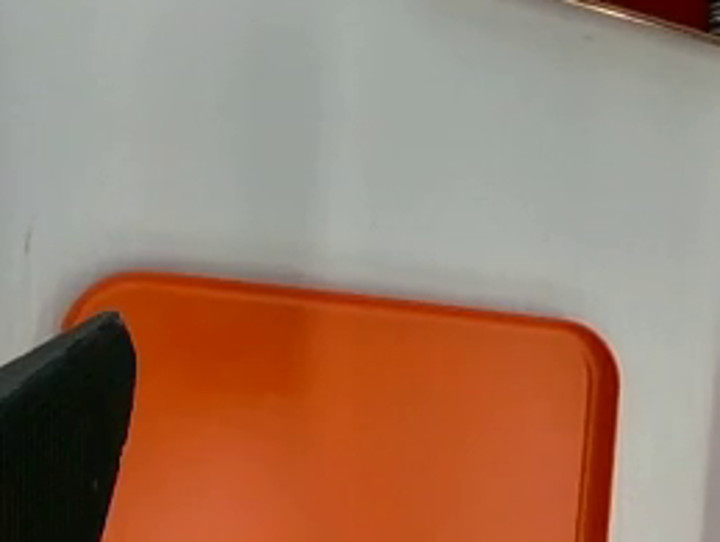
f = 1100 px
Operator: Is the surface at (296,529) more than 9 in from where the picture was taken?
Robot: yes
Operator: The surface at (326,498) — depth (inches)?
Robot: I'd say 14.1 in.
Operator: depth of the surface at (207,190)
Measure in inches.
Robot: The surface at (207,190) sits about 13.9 in away.
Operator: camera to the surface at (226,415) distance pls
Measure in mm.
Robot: I'd estimate 351 mm.
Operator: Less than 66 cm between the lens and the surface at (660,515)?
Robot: yes
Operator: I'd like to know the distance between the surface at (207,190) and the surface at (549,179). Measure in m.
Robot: About 0.119 m, straight-line.
